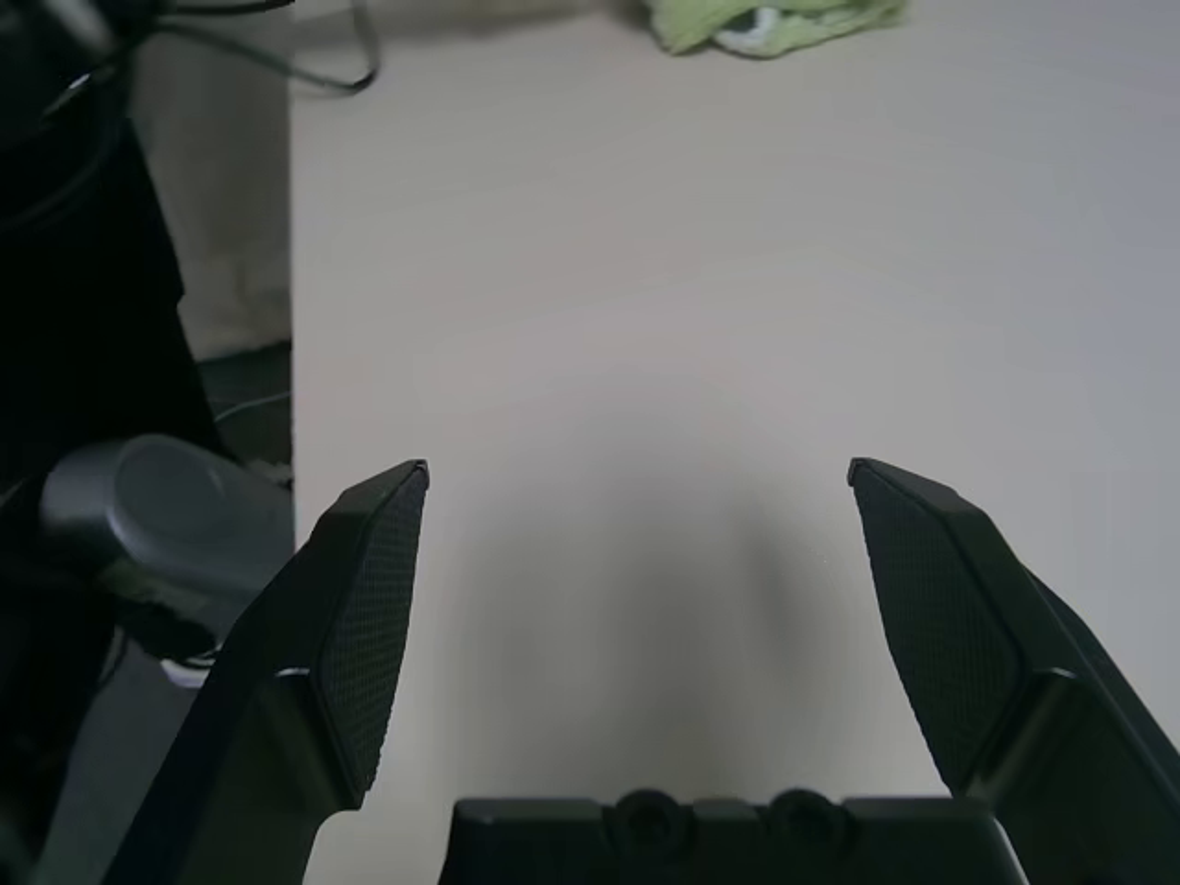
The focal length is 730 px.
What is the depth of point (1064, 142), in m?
0.334
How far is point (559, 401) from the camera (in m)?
0.250
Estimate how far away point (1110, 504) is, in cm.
21.9
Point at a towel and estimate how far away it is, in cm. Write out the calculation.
Pixel: (764, 28)
Edge pixels: (653, 28), (865, 28)
Apparent size = 865 - 653 = 212 px
Physical size ≈ 11.7 cm
Depth = focal length * physical size / apparent size = 730 * 11.7 / 212 = 40.3 cm
